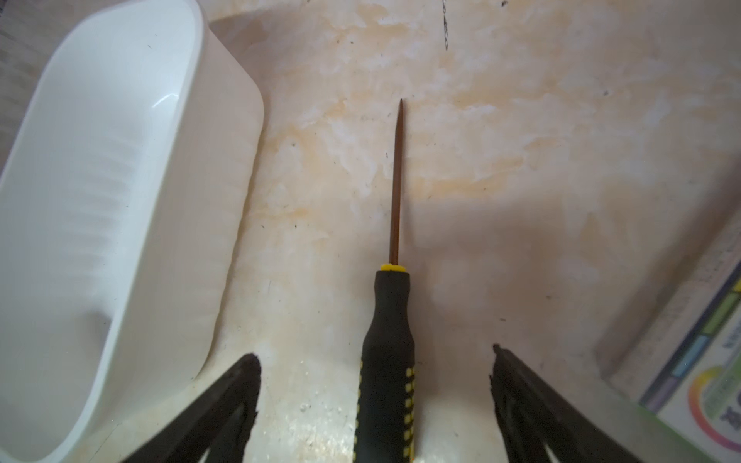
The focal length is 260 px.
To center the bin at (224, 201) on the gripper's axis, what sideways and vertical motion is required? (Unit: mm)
You'd move 91 mm to the left and 27 mm up.
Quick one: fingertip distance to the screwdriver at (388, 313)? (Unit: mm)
Approximately 34 mm.
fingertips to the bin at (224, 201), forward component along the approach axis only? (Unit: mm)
90 mm from the fingertips.
